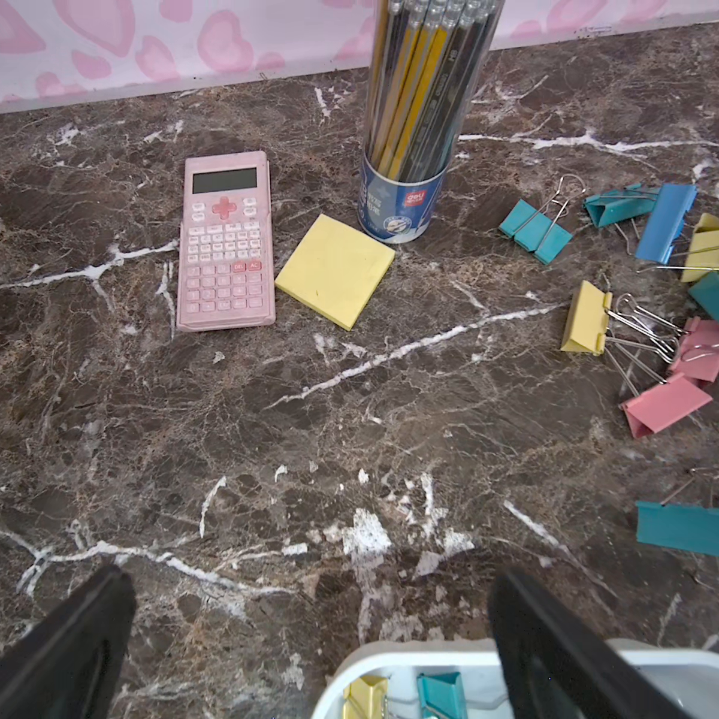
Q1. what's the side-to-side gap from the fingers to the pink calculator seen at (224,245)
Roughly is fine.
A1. Left by 7 cm.

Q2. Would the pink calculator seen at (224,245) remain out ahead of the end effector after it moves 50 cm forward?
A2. No.

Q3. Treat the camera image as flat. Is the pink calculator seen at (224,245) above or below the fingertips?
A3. Above.

